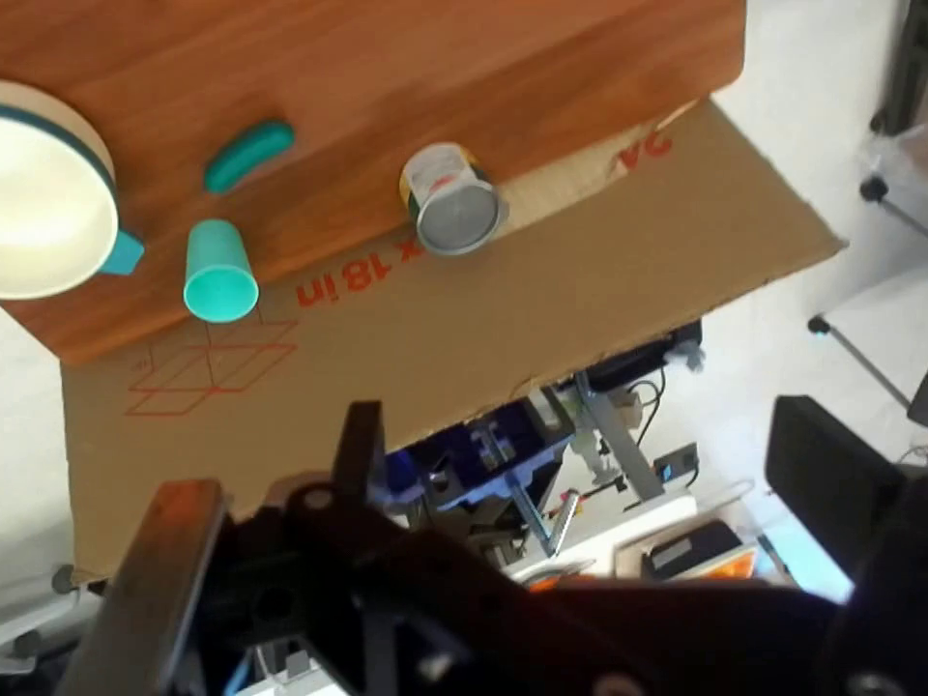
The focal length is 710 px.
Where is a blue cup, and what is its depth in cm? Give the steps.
Location: (222, 288)
Opposite edges: (187, 271), (249, 271)
Apparent size = 249 - 187 = 62 px
Actual size ≈ 4.1 cm
Distance = focal length · actual size / apparent size = 710 · 4.1 / 62 = 47.0 cm
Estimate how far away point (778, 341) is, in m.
2.340
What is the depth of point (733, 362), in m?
2.351
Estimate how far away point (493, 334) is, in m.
0.531
